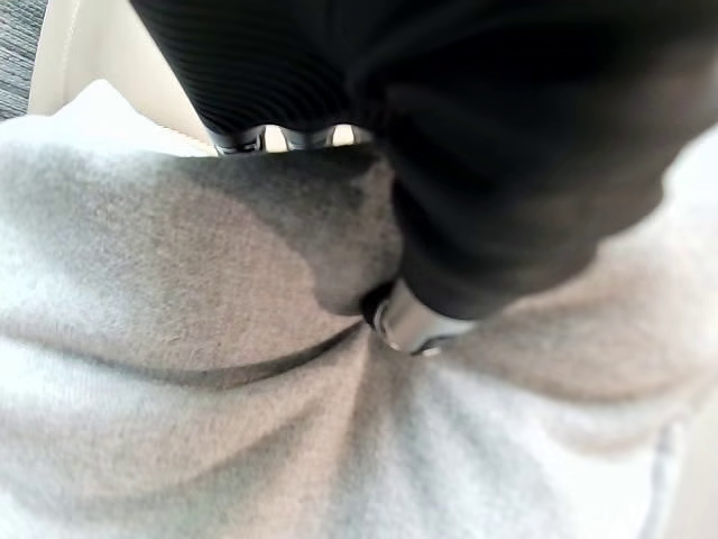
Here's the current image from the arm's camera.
Is pixel (x=555, y=252) out past 10 centimeters from the camera? True or false?

False

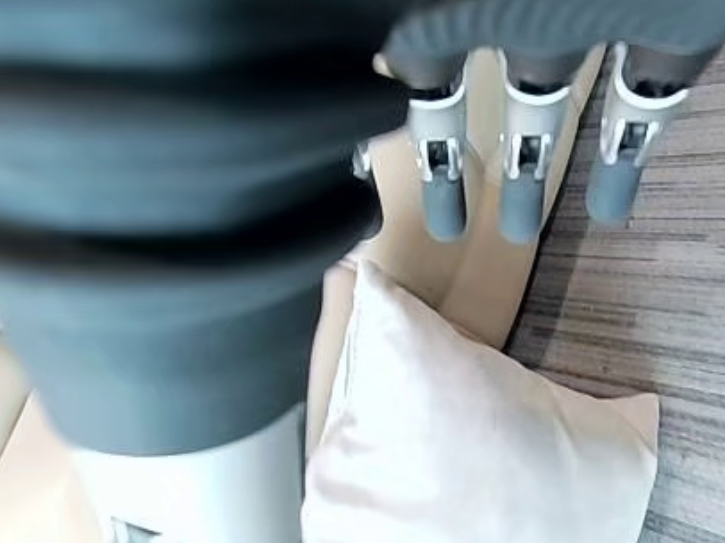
Is pixel (x=347, y=456) out past 30 centimeters from the camera? True or false?

True

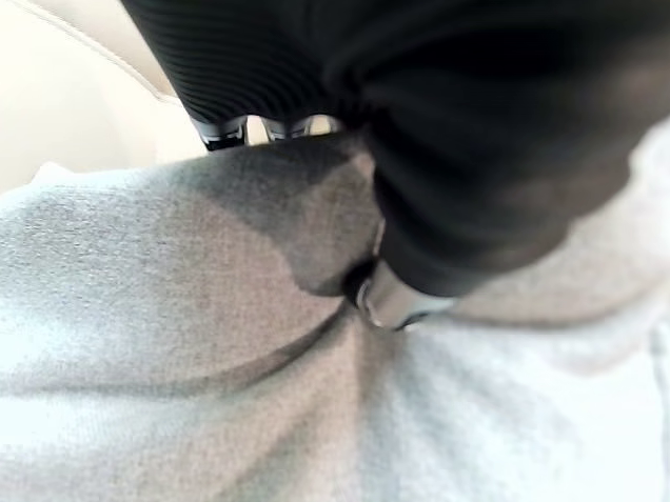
Is pixel (x=314, y=161) out past 20 centimeters from the camera? True or false?

False

